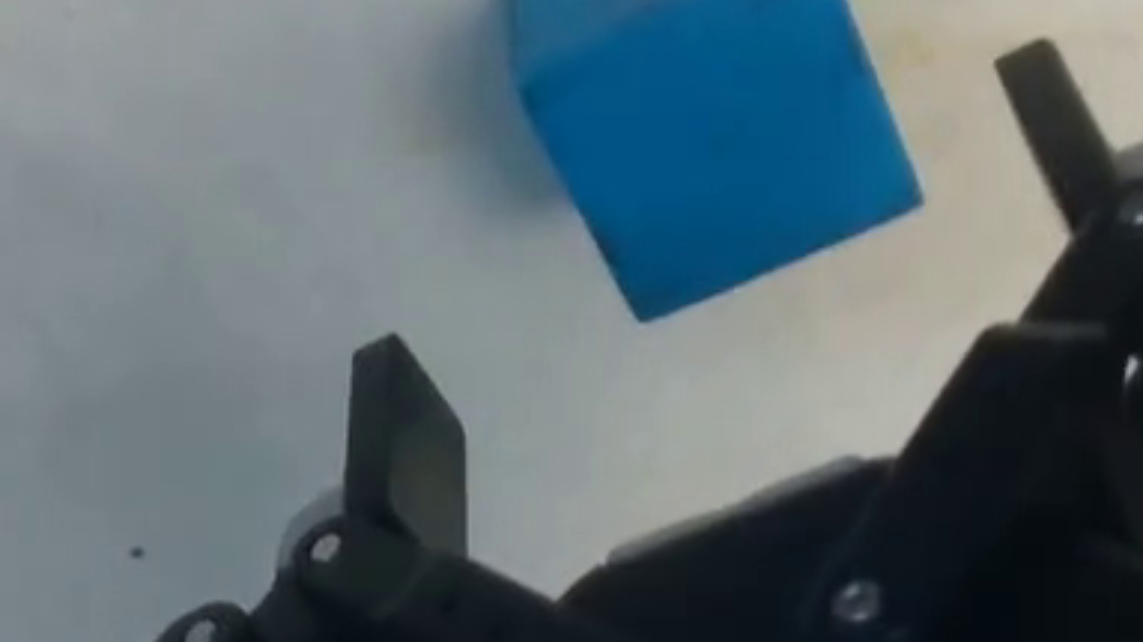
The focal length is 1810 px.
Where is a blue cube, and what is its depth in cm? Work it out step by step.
Pixel: (702, 97)
Edges: (546, 150), (851, 21)
Size in pixels = √((851 − 546)² + (150 − 21)²) = 331 px
True size ≈ 4.9 cm
Depth = focal length × true size / size in pixels = 1810 × 4.9 / 331 = 26.8 cm
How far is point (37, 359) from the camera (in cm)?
35.8
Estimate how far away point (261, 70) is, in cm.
32.5
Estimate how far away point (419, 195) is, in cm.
33.9
